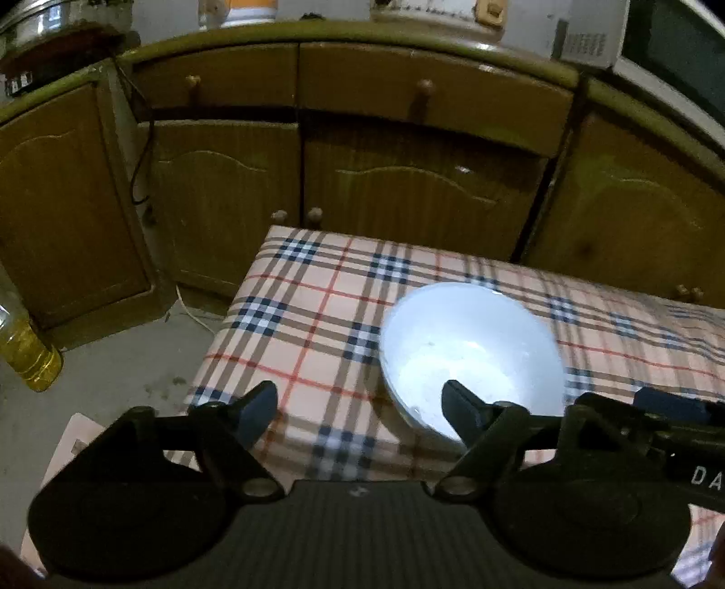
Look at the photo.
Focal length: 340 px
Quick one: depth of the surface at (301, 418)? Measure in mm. about 233 millimeters
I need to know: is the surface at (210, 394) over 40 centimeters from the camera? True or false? false
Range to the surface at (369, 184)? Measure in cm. about 51.0 centimeters
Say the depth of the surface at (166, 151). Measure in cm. about 52.5 centimeters
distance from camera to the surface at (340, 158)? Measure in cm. about 49.0 centimeters
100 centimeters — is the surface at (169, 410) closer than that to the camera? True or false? true
